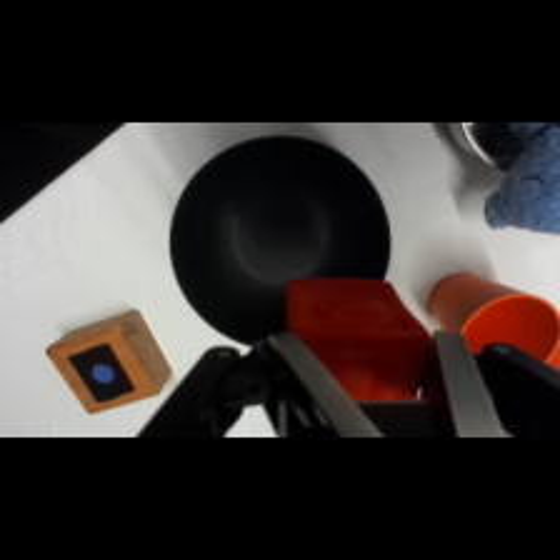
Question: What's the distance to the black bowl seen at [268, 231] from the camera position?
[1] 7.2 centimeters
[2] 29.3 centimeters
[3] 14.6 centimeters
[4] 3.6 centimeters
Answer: 2

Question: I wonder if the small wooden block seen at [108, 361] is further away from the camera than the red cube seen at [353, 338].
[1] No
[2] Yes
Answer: 2

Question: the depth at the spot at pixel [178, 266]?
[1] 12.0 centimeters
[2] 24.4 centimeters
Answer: 2

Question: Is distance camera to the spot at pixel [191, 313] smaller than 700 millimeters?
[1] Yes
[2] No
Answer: 1

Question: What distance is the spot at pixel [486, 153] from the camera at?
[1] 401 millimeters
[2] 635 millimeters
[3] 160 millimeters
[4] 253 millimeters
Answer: 4

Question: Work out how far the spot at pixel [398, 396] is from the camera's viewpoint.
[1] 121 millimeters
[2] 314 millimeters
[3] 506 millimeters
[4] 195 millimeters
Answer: 1

